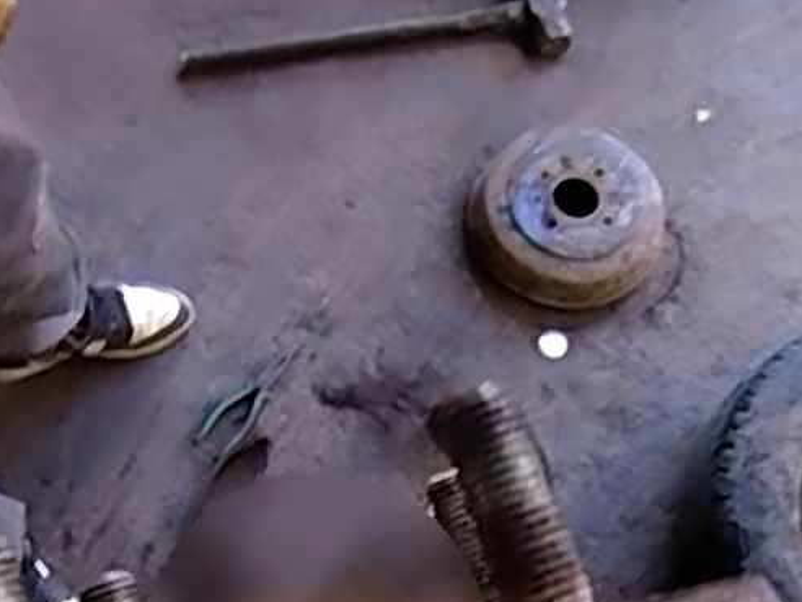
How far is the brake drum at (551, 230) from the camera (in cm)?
151.2
